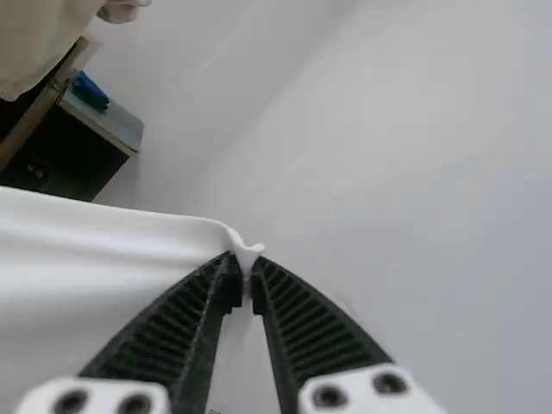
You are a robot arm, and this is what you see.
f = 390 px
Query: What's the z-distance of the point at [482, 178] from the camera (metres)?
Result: ~0.610 metres
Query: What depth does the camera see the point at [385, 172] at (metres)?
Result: ~0.728 metres
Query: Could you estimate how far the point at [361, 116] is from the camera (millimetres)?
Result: ~826 millimetres
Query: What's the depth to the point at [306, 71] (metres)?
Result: ~0.992 metres
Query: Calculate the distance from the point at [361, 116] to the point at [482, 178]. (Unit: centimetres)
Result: ~29.4 centimetres
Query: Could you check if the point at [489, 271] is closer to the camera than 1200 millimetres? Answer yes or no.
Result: Yes
